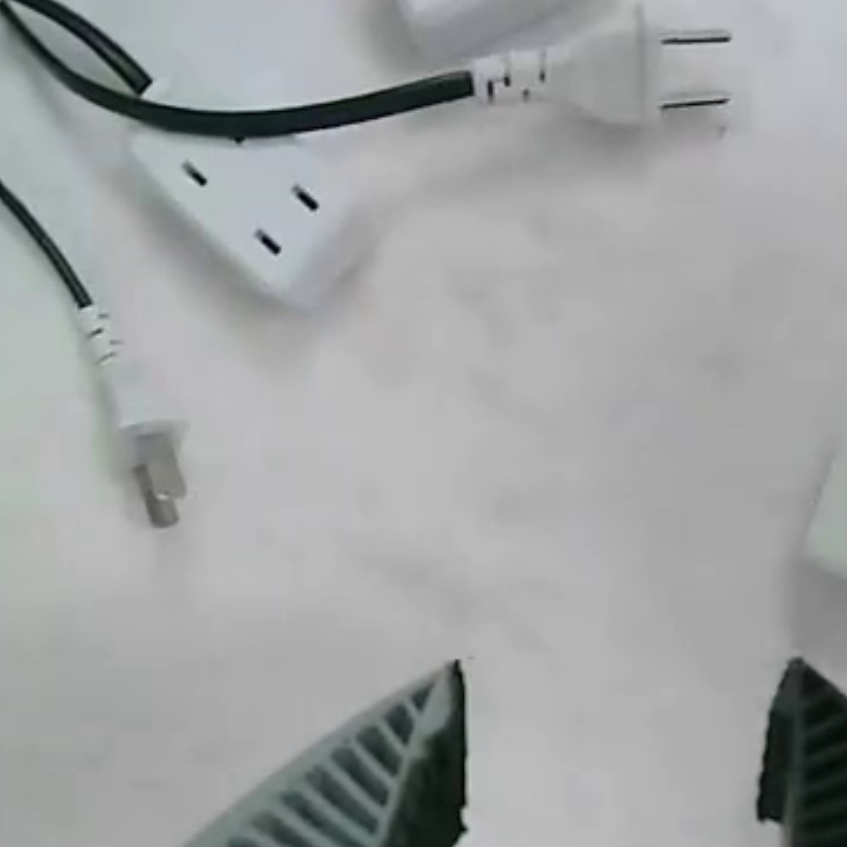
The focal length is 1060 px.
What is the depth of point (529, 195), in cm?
23.3
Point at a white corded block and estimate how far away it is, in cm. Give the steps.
Position in the image: (263, 202)
Edge pixels: (206, 238), (301, 144)
Apparent size = sqrt((301 - 206)**2 + (238 - 144)**2) = 134 px
Physical size ~ 2.8 cm
Distance = focal length * physical size / apparent size = 1060 * 2.8 / 134 = 22.1 cm
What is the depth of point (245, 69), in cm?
24.1
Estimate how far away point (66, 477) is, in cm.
24.6
